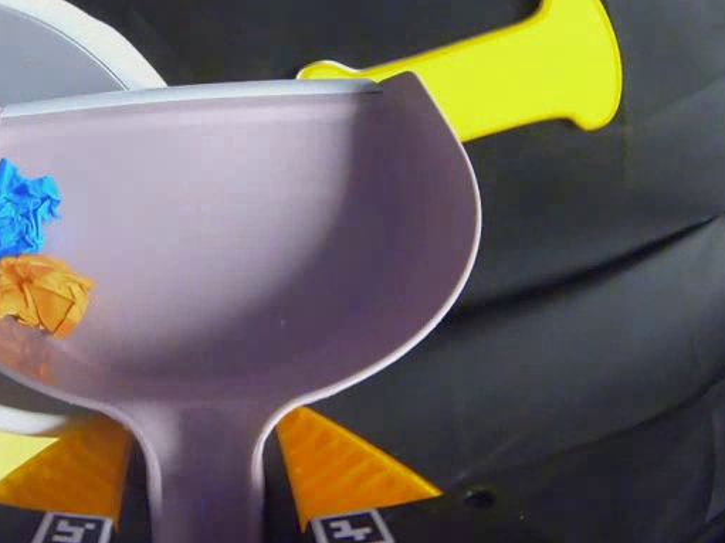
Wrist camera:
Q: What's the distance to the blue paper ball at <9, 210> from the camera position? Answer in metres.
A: Roughly 0.126m
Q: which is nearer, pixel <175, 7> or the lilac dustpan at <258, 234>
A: The lilac dustpan at <258, 234>
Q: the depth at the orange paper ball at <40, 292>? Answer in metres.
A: Roughly 0.126m
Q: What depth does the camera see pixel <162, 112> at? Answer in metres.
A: Roughly 0.153m
